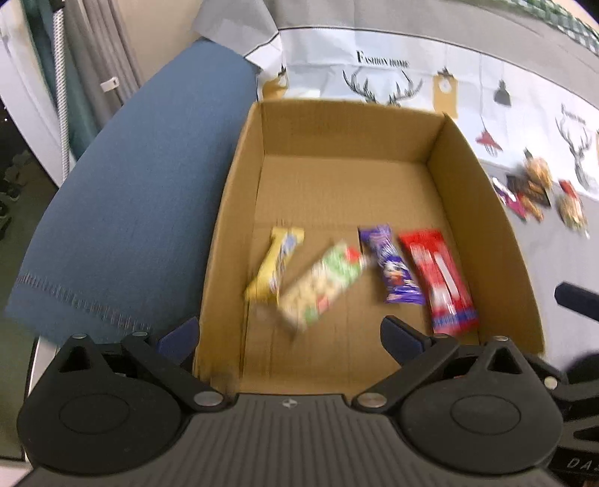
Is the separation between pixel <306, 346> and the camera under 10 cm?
No.

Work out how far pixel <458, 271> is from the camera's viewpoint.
Approx. 30.0 cm.

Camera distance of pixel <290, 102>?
Approx. 33.5 cm.

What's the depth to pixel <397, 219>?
Approx. 34.6 cm.

